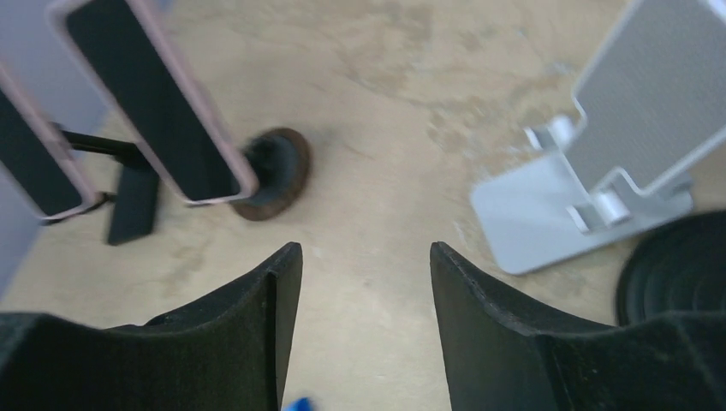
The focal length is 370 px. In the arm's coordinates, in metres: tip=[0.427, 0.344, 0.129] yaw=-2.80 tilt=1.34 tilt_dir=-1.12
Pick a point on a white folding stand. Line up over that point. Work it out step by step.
White folding stand: at (596, 193)
Spot straight below the gripper: (440, 300)
Gap right in the image ≈ 0.096 m
Gap up in the image ≈ 0.037 m
Image right, in the arm's axes = (cos(yaw), sin(yaw)) = (cos(-2.80), sin(-2.80)) = (-0.942, -0.335)
Image up, in the arm's axes = (-sin(yaw), cos(yaw)) = (0.335, -0.942)
Move = gap right × image right + gap up × image up = 0.096 × (-0.942, -0.335) + 0.037 × (0.335, -0.942) = (-0.078, -0.067) m
New position = tip + move = (0.427, 0.344) + (-0.078, -0.067) = (0.349, 0.277) m
Length of the move = √((-0.078)² + (-0.067)²) = 0.103 m
Lined up already (within 0.02 m)? 0.103 ≥ 0.02, so no
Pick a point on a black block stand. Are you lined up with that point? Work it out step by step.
Black block stand: at (134, 197)
Spot straight below the gripper: (440, 300)
Gap right in the image ≈ -0.331 m
Gap up in the image ≈ 0.135 m
Image right, in the arm's axes = (cos(yaw), sin(yaw)) = (cos(-2.80), sin(-2.80)) = (-0.942, -0.335)
Image up, in the arm's axes = (-sin(yaw), cos(yaw)) = (0.335, -0.942)
Move = gap right × image right + gap up × image up = -0.331 × (-0.942, -0.335) + 0.135 × (0.335, -0.942) = (0.357, -0.016) m
New position = tip + move = (0.427, 0.344) + (0.357, -0.016) = (0.784, 0.328) m
Length of the move = √(0.357² + (-0.016)²) = 0.357 m
Lined up (within 0.02 m)? 0.357 ≥ 0.02, so no
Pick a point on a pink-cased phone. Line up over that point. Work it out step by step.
Pink-cased phone: at (46, 132)
Spot straight below the gripper: (440, 300)
Gap right in the image ≈ -0.292 m
Gap up in the image ≈ 0.139 m
Image right, in the arm's axes = (cos(yaw), sin(yaw)) = (cos(-2.80), sin(-2.80)) = (-0.942, -0.335)
Image up, in the arm's axes = (-sin(yaw), cos(yaw)) = (0.335, -0.942)
Move = gap right × image right + gap up × image up = -0.292 × (-0.942, -0.335) + 0.139 × (0.335, -0.942) = (0.322, -0.033) m
New position = tip + move = (0.427, 0.344) + (0.322, -0.033) = (0.749, 0.311) m
Length of the move = √(0.322² + (-0.033)²) = 0.324 m
Lined up already (within 0.02 m)? 0.324 ≥ 0.02, so no
